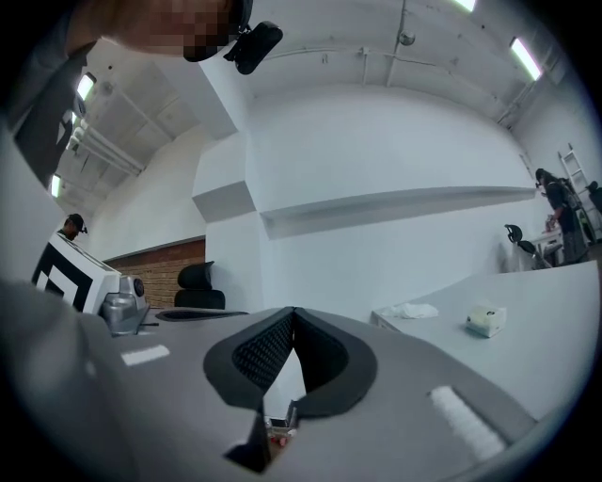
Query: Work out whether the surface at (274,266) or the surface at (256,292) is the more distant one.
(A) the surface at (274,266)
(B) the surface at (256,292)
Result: A
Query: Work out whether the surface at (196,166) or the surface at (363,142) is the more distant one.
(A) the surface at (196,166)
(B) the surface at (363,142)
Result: A
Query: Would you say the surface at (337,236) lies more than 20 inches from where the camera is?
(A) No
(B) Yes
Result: B
